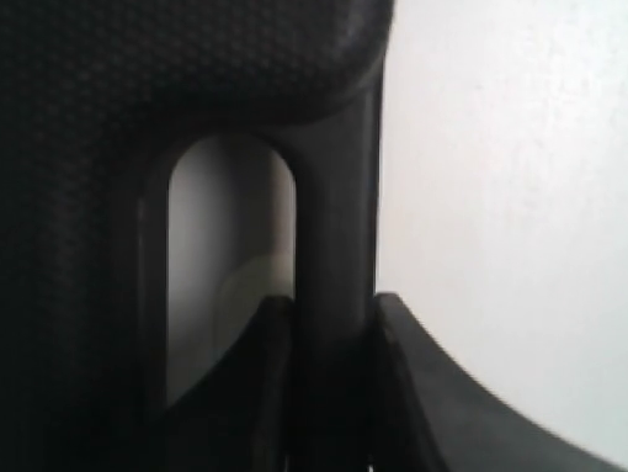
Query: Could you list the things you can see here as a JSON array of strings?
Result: ["black textured object with a handle-like bar", "dark gripper fingers", "pale background surface"]
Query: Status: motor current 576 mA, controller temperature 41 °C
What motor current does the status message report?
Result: 576 mA
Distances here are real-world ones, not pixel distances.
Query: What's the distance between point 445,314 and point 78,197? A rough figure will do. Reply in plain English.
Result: distance from point 445,314 to point 78,197 is roughly 9cm
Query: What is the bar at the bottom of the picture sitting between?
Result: The two dark gripper fingers
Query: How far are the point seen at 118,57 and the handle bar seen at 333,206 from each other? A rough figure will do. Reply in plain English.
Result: The distance separating the point seen at 118,57 and the handle bar seen at 333,206 is roughly 4cm.
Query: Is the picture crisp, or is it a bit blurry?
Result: A bit blurry
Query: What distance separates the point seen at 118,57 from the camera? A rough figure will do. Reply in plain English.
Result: The image puts the point seen at 118,57 at a depth of 8cm.
